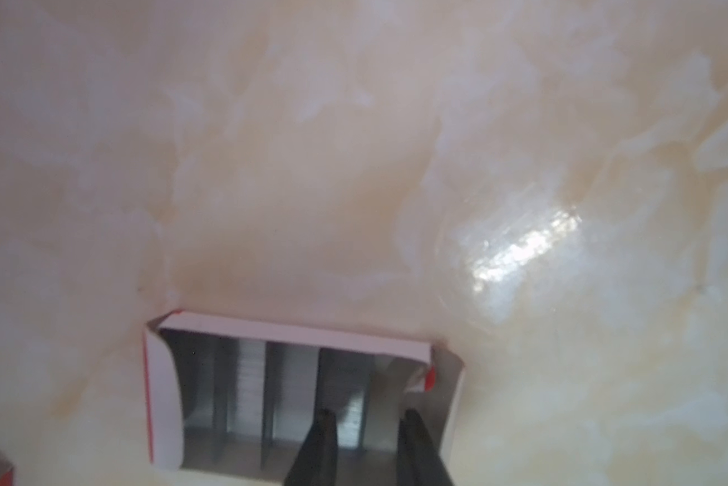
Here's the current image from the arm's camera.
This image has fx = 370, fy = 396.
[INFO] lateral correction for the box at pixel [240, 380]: left
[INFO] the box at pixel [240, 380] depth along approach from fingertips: 0.3 inches
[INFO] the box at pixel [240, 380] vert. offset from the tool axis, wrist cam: up: 0.3 inches
